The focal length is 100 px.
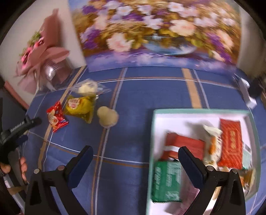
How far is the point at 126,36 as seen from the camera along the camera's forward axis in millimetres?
241

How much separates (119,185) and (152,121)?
14.6 centimetres

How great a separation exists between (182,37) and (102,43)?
0.252 m

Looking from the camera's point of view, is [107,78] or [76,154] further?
[107,78]

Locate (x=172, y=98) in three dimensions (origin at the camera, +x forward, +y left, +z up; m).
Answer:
(0.233, -0.092, 0.042)

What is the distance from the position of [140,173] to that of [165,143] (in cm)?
7.3

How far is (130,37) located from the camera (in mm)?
241

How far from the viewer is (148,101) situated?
0.787ft

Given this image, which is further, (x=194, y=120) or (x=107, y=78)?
(x=107, y=78)

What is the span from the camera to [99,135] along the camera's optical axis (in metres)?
0.215

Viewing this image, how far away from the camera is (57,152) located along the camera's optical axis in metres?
0.207

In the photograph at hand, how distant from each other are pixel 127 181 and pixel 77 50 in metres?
0.525

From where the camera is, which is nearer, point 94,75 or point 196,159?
point 196,159

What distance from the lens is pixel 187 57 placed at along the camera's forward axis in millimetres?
255

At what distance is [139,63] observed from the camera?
12.21 inches

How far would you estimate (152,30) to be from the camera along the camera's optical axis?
213mm

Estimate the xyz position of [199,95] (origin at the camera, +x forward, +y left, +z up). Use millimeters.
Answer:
(225, -169, 55)

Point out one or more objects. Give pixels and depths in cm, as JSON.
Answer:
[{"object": "green packet", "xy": [167, 180], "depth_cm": 12.4}, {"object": "teal-rimmed box", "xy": [199, 112], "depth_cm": 18.0}]
